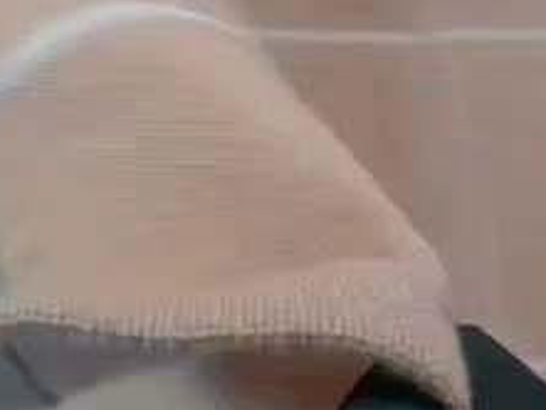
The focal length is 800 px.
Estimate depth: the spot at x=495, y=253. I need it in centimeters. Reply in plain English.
Relative to the camera, the spot at x=495, y=253 sits at a depth of 33.8 centimeters.
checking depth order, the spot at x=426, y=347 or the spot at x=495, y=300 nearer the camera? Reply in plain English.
Looking at the spot at x=426, y=347 and the spot at x=495, y=300, the camera sits closer to the spot at x=426, y=347.
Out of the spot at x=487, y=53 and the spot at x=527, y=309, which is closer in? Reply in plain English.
Looking at the spot at x=487, y=53 and the spot at x=527, y=309, what sits nearer the lens is the spot at x=527, y=309.
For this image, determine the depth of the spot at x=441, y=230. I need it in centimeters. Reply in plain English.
The depth of the spot at x=441, y=230 is 34.3 centimeters.
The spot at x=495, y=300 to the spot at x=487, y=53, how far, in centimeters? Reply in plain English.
Measured point to point, the spot at x=495, y=300 and the spot at x=487, y=53 are 13.4 centimeters apart.
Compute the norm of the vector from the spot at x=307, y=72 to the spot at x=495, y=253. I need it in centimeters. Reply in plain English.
Between the spot at x=307, y=72 and the spot at x=495, y=253, the distance is 12.5 centimeters.
